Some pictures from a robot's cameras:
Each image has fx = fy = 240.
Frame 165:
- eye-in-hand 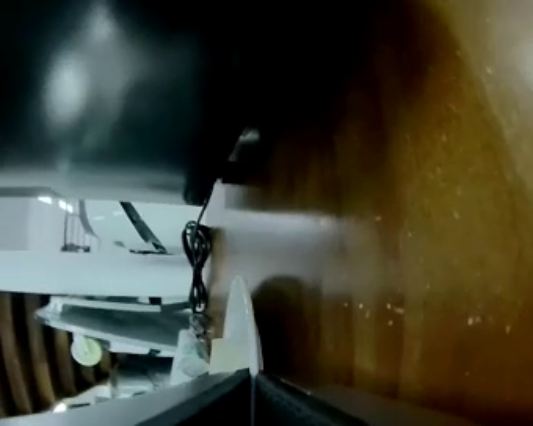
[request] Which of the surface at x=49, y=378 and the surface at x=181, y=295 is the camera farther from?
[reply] That's the surface at x=49, y=378.
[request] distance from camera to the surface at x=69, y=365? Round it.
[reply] I'd estimate 2.3 metres.
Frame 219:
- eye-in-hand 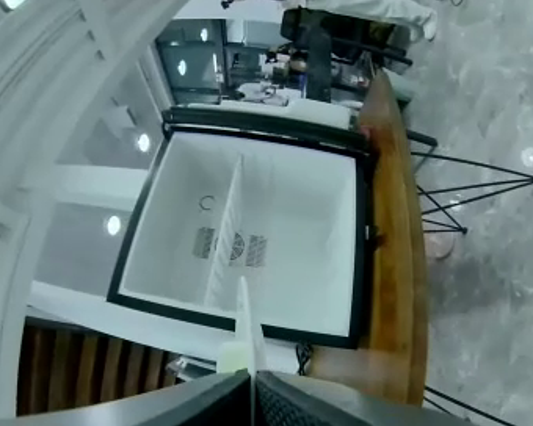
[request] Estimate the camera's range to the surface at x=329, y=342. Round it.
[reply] Estimated at 0.5 metres.
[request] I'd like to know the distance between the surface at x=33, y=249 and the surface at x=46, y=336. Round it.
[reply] 1.1 metres or so.
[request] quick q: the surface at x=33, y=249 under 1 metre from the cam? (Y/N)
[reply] N
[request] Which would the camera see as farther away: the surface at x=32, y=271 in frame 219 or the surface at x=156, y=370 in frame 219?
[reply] The surface at x=156, y=370 in frame 219.
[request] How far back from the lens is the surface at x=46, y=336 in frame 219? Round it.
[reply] About 1.9 metres from the camera.
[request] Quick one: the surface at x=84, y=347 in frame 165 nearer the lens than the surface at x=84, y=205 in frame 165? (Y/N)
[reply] Y
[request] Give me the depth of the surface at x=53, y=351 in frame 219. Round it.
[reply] Around 2.0 metres.
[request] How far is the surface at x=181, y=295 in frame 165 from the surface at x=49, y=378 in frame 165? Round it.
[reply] They're about 2.9 metres apart.
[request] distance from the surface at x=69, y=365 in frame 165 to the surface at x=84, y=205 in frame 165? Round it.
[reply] 2.8 metres or so.
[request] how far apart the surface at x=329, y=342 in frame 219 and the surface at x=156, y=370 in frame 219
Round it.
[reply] ~3.9 metres
